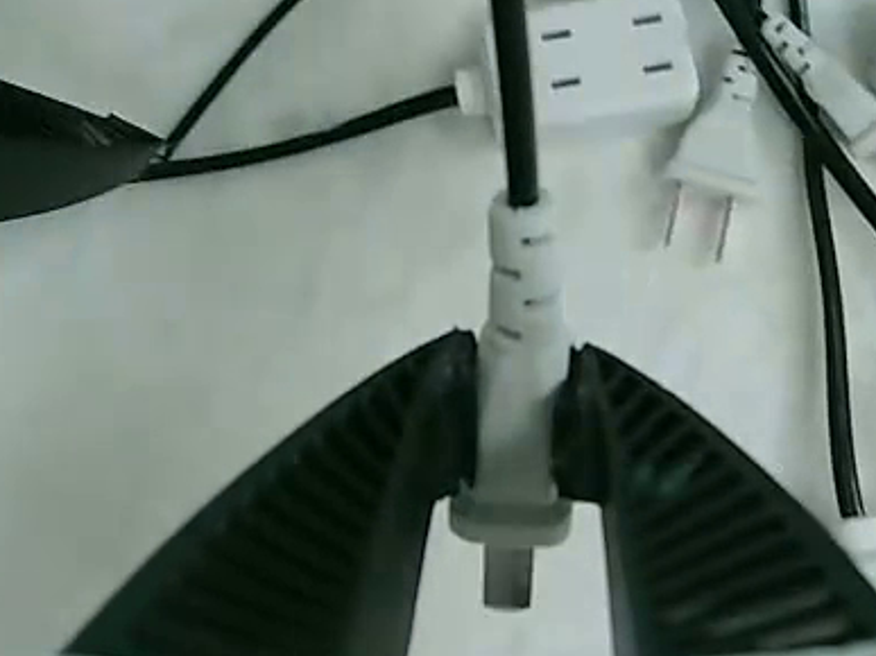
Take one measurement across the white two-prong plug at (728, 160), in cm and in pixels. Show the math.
Real span: about 1.9 cm
Endpoints: (682, 137), (756, 175)
Span in the image = sqrt((756 - 682)^2 + (175 - 137)^2) = 83 px
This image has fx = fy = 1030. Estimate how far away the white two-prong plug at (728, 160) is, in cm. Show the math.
Distance from the camera = focal length * real span / span in the image = 1030 * 1.9 / 83 = 23.6 cm
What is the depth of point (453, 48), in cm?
26.0
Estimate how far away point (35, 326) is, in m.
0.24
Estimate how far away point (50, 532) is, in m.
0.23
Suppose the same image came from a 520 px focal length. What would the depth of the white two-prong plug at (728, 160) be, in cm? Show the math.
Distance from the camera = focal length * real span / span in the image = 520 * 1.9 / 83 = 11.9 cm
